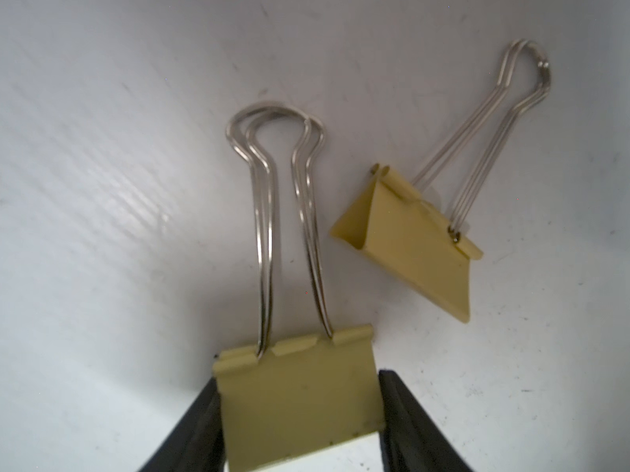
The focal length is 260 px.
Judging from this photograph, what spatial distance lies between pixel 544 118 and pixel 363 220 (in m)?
0.076

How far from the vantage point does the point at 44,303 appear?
68 mm

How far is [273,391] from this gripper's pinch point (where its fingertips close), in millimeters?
17

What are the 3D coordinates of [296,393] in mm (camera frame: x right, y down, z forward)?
(-6, 46, 83)

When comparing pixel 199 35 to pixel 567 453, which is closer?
pixel 199 35

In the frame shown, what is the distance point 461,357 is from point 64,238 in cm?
15.7

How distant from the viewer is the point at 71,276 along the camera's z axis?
6.8cm

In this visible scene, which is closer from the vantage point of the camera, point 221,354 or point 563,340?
point 221,354

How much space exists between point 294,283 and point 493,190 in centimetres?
7.8

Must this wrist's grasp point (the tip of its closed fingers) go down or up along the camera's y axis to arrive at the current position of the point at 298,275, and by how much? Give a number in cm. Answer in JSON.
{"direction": "up", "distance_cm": 3.6}

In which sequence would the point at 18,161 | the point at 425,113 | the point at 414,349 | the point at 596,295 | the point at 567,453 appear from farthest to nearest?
the point at 567,453 > the point at 596,295 > the point at 414,349 > the point at 425,113 > the point at 18,161

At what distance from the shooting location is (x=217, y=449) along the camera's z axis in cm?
8.0

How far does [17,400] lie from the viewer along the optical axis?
0.076 meters

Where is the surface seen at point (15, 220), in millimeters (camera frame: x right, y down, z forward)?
(-71, -3, 60)

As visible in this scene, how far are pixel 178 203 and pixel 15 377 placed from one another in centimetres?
6.7

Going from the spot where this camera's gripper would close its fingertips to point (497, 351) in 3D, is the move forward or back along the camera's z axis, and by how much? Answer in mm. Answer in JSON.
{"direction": "forward", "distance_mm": 39}

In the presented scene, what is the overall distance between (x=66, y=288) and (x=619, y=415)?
1.142 ft

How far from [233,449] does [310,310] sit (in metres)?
0.044

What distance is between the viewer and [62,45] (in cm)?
5.2

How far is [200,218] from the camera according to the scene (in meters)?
0.073

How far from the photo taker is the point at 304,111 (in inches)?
2.78

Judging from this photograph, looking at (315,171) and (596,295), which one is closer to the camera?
(315,171)

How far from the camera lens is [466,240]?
3.68 inches

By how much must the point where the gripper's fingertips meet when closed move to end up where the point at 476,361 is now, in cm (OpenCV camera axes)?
(8.2, 0.9, 3.8)

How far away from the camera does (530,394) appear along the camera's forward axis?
16.1 centimetres

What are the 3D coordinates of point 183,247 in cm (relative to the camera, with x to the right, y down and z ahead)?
(-3.8, 0.3, 7.4)

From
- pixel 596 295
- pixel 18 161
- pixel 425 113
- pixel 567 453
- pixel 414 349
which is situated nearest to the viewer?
pixel 18 161
